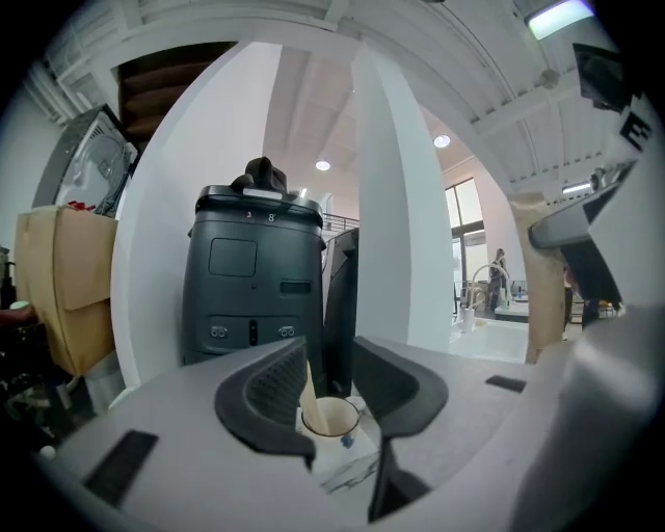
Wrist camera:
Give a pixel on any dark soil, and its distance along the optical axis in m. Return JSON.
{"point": null, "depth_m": null}
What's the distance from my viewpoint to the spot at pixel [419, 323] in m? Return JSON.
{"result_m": 0.33}
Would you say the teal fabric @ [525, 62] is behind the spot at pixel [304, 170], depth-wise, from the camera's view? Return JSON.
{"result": null}
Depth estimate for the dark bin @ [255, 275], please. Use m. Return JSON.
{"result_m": 0.49}
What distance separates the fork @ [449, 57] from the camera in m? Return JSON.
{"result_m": null}
